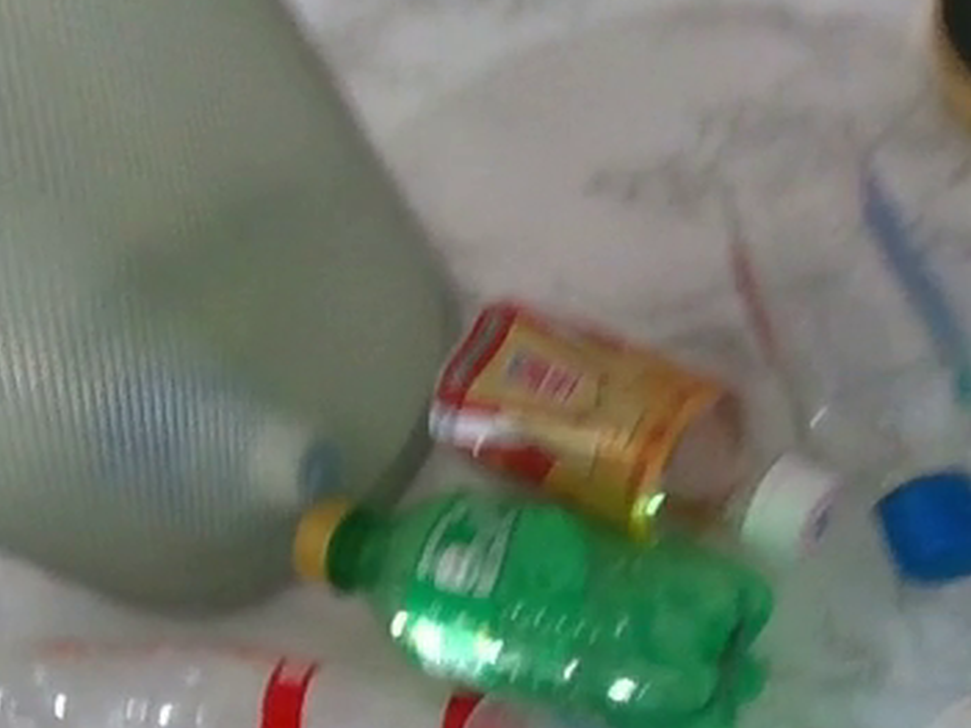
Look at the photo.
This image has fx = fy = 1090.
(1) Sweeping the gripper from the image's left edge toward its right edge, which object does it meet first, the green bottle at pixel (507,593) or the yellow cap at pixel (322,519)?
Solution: the yellow cap
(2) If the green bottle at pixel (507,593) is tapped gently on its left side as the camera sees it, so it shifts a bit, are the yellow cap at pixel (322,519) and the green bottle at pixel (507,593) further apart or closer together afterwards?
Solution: further apart
